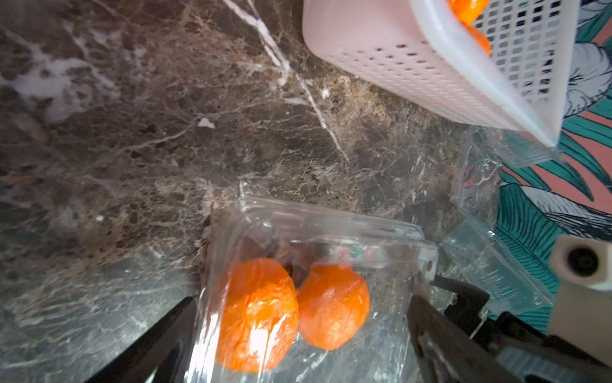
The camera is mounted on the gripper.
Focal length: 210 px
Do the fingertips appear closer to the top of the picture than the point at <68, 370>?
yes
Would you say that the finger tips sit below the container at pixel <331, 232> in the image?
yes
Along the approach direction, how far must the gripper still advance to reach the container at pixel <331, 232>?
9.9 centimetres
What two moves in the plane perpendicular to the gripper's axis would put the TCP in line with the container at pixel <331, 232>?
2.8 centimetres to the right, then 3.9 centimetres down
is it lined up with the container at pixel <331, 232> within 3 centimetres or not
no
